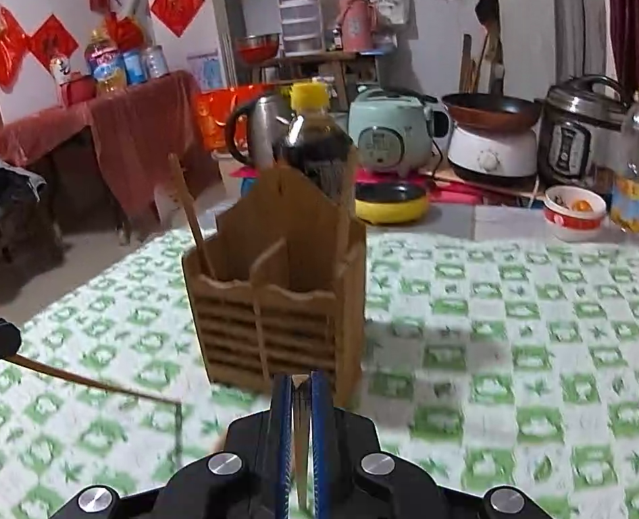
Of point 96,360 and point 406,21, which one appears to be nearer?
point 96,360

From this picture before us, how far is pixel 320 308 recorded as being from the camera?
1.019ft

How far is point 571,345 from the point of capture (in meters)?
0.389

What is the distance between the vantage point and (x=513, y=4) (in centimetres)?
172.8

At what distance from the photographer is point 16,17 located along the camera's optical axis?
1.743m

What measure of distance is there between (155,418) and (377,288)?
0.321 m

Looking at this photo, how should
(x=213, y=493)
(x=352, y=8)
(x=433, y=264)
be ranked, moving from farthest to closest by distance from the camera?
(x=352, y=8) → (x=433, y=264) → (x=213, y=493)

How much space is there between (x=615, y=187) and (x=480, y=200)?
13.30 inches

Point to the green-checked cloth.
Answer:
(538,420)

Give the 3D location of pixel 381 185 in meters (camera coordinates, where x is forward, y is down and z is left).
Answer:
(0.843, -0.153, -0.128)

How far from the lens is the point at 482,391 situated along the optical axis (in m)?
0.352

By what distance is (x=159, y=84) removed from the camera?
6.195ft

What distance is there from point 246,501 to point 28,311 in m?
1.934

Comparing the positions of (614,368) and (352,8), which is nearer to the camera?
(614,368)

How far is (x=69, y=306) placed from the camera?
545 mm

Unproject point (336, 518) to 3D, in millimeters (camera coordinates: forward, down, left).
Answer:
(64, 46, -3)

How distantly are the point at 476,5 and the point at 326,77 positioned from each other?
1.000 m

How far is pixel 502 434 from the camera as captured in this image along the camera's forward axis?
301mm
